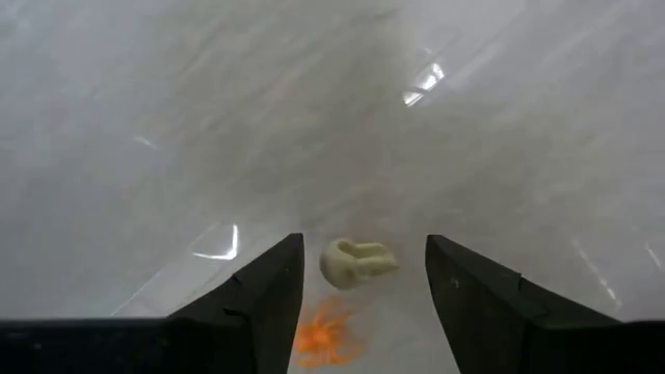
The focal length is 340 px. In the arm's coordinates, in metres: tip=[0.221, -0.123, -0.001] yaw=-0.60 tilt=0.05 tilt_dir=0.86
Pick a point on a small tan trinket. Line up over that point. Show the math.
Small tan trinket: pixel (356, 263)
Spot straight below the gripper: (365, 241)
Gap right in the picture ≈ -0.003 m
Gap up in the picture ≈ -0.007 m
Picture right, in the arm's axes = (cos(yaw), sin(yaw)) = (cos(-0.60), sin(-0.60)) = (0.825, -0.565)
Picture up, in the arm's axes = (-sin(yaw), cos(yaw)) = (0.565, 0.825)
Move = gap right × picture right + gap up × picture up = -0.003 × (0.825, -0.565) + (-0.007) × (0.565, 0.825) = (-0.006, -0.004) m
Target = tip + move = (0.221, -0.123) + (-0.006, -0.004) = (0.215, -0.127) m
Length of the move = √((-0.006)² + (-0.004)²) = 0.007 m
Lined up before moving (within 0.02 m)? 0.007 < 0.02, so yes
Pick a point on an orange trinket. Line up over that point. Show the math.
Orange trinket: pixel (324, 335)
Spot straight below the gripper: (365, 241)
Gap right in the picture ≈ -0.014 m
Gap up in the picture ≈ -0.041 m
Picture right, in the arm's axes = (cos(yaw), sin(yaw)) = (cos(-0.60), sin(-0.60)) = (0.825, -0.565)
Picture up, in the arm's axes = (-sin(yaw), cos(yaw)) = (0.565, 0.825)
Move = gap right × picture right + gap up × picture up = -0.014 × (0.825, -0.565) + (-0.041) × (0.565, 0.825) = (-0.035, -0.026) m
Target = tip + move = (0.221, -0.123) + (-0.035, -0.026) = (0.186, -0.149) m
Length of the move = √((-0.035)² + (-0.026)²) = 0.044 m
Lined up before moving (within 0.02 m)? 0.044 ≥ 0.02, so no
